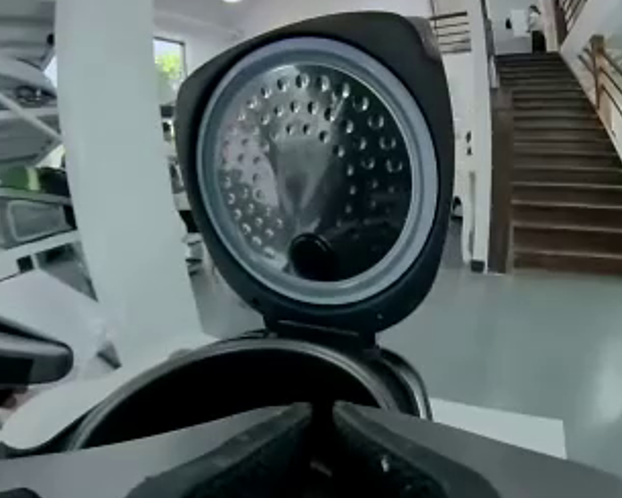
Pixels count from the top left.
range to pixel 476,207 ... 2.11 m
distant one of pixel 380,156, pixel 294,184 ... pixel 294,184
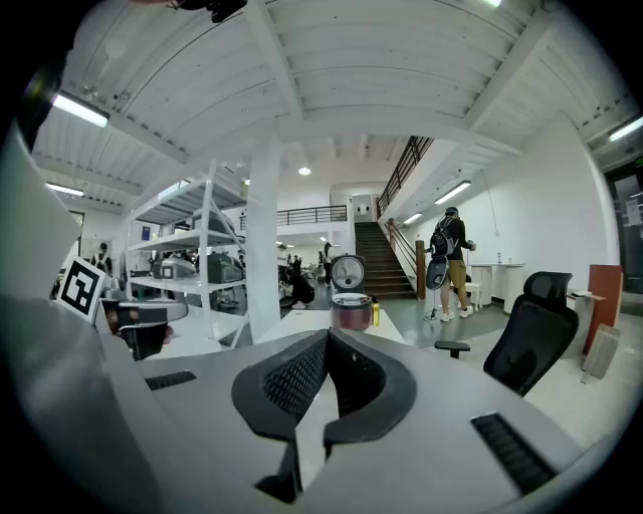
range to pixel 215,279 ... 1.12 m
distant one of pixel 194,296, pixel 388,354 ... pixel 194,296
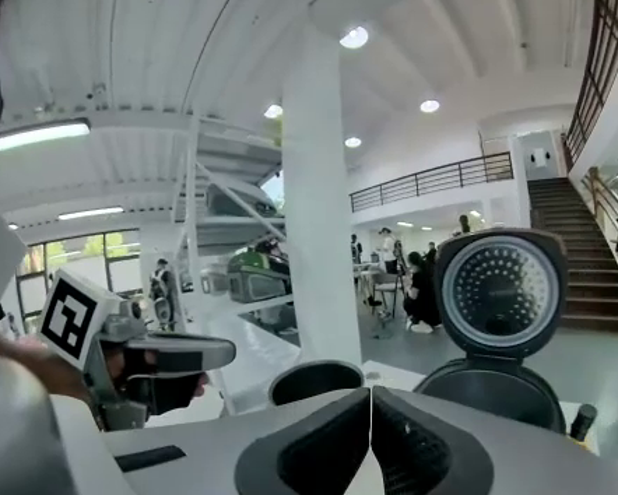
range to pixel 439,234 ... 5.37 m
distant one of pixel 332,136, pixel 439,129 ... pixel 439,129
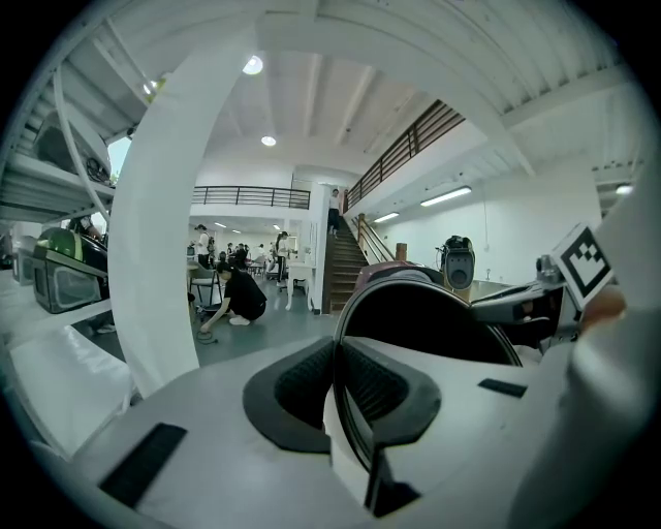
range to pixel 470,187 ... 1.96 m
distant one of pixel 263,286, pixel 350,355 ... pixel 263,286
